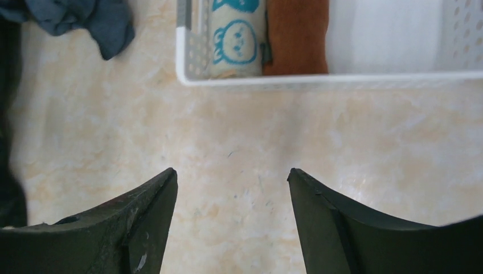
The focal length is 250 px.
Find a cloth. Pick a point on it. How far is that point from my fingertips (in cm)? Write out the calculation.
Where the fingertips would meet: at (235, 172), depth ≈ 14.9 cm
Cloth: at (297, 18), depth ≈ 25.1 cm
Forward = object depth - fingertip depth = 25.1 - 14.9 = 10.2 cm
Right of the fingertips ≈ 6.1 cm
Down from the fingertips ≈ -14.3 cm
Straight-line distance = √(forward² + right² + down²) = √(10.2² + 6.1² + (-14.3)²) = 18.6 cm
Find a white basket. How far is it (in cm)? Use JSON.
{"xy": [455, 65], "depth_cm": 24.9}
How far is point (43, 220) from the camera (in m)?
0.424
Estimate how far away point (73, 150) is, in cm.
40.7
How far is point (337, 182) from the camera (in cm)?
29.8
